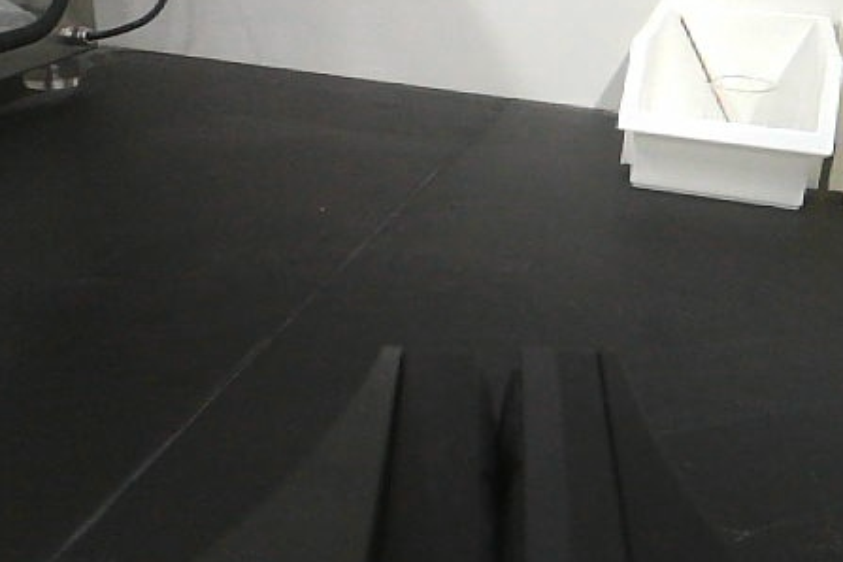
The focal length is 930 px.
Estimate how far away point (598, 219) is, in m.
0.654
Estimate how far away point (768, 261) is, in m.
0.600
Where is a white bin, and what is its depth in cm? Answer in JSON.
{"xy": [747, 134], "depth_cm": 68.5}
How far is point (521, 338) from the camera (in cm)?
49.8
